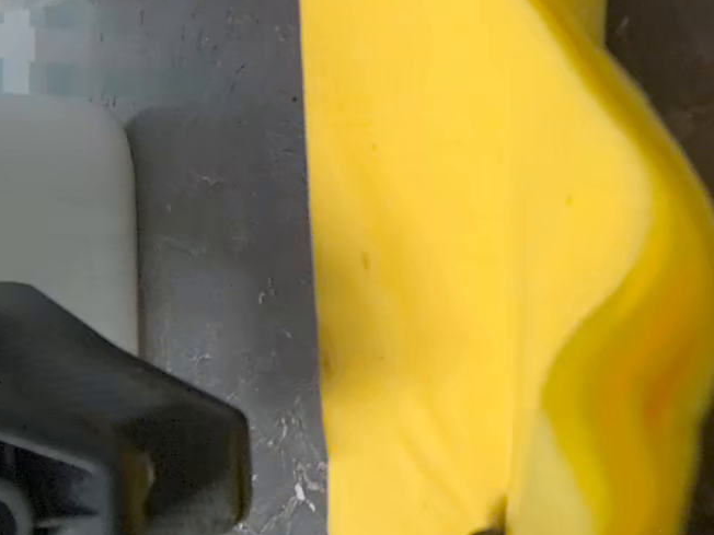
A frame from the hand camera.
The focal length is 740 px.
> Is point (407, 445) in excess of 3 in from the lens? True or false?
True.
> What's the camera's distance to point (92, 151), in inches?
12.9 in.
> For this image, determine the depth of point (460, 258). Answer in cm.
10.0 cm.
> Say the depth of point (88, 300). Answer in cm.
32.2 cm.
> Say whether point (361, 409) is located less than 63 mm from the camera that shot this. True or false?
False.
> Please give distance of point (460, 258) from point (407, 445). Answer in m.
0.033 m.
